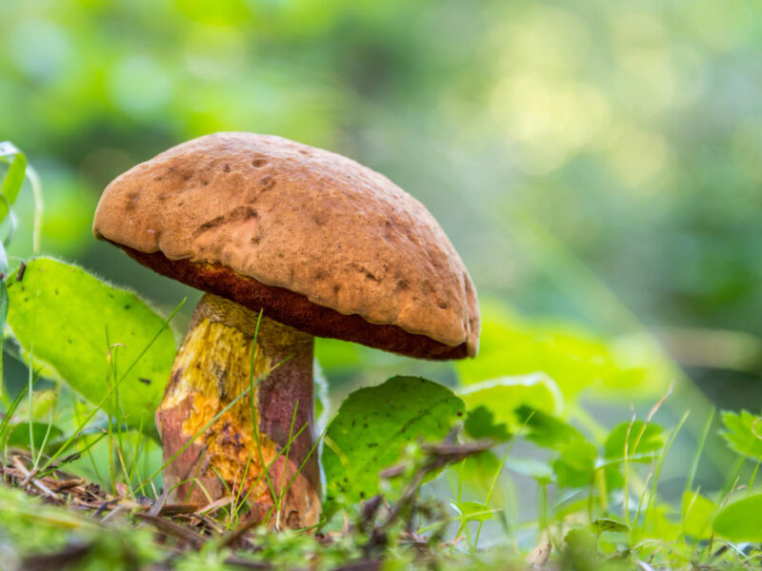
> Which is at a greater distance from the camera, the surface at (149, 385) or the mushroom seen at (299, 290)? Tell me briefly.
Farther: the surface at (149, 385)
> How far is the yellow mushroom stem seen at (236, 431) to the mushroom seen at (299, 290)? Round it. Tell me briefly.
6 cm or so.
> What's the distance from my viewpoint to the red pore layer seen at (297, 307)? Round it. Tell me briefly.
Approximately 27 cm.
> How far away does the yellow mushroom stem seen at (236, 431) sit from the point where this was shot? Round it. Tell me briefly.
The yellow mushroom stem seen at (236, 431) sits about 30 cm away.
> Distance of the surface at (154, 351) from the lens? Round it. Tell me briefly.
About 32 cm.
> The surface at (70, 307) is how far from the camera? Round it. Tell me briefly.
Approximately 31 cm.
